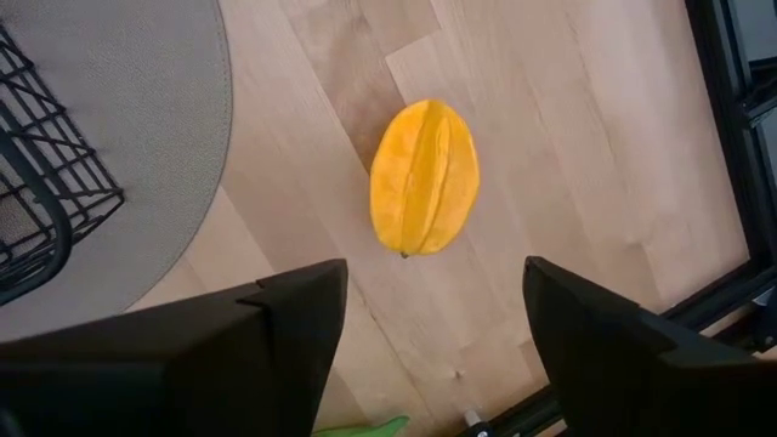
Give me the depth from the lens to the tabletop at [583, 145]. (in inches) It's roughly 12.6 in from the lens.
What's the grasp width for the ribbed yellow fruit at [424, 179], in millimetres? Looks like 72 mm.
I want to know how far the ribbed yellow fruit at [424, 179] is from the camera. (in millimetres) 238 mm, roughly.
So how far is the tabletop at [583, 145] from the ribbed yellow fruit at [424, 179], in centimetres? About 16.3 cm, straight-line.
